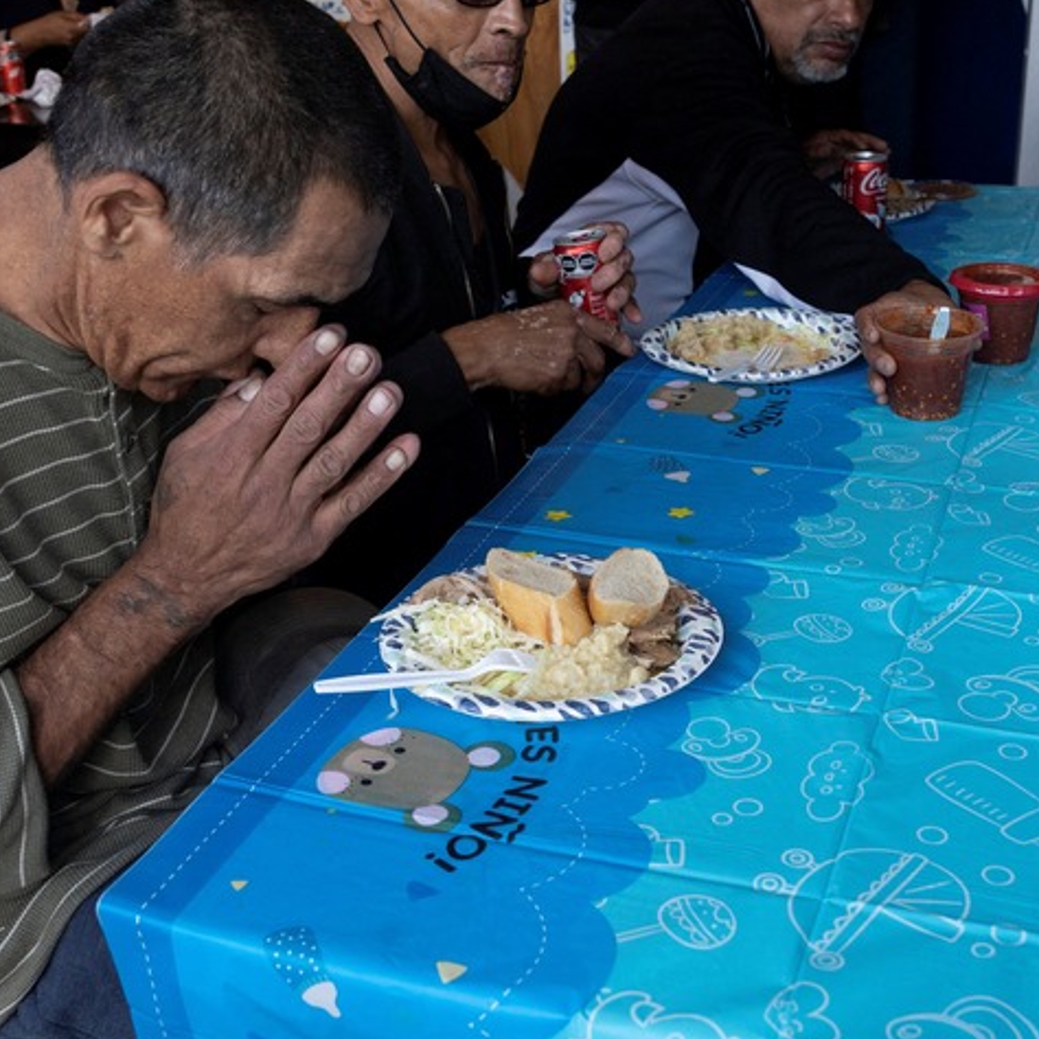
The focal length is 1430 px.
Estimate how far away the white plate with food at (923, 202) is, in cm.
277.5
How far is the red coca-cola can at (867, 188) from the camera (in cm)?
243.4
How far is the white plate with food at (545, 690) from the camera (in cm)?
120.9
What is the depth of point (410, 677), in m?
1.188
